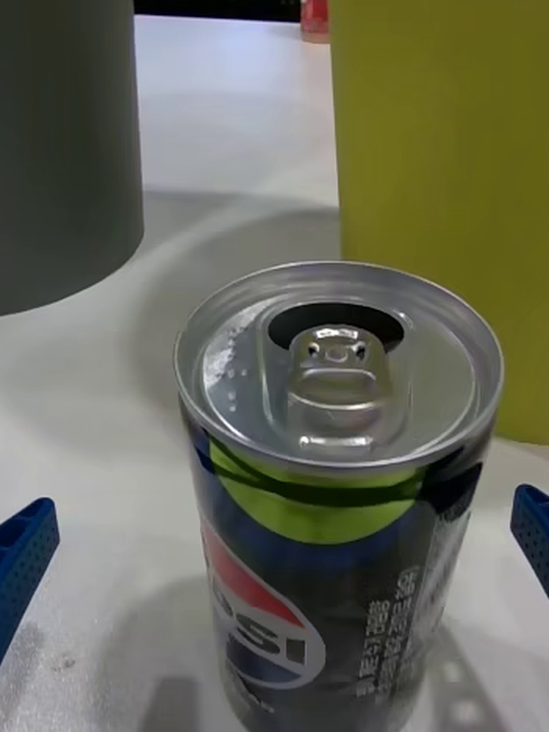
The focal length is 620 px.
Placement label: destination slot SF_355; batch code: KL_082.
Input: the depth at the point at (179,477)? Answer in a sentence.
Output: That's 21.4cm.
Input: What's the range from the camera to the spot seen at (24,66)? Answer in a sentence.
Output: That's 23.4cm.
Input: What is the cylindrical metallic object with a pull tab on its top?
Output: It is a Pepsi beverage can.
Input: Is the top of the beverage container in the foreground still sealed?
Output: No, the top of the beverage container in the foreground has already been opened.
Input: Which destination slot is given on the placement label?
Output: The destination slot given on the placement label is SF_355.
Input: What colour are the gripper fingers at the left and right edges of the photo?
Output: Dark blue
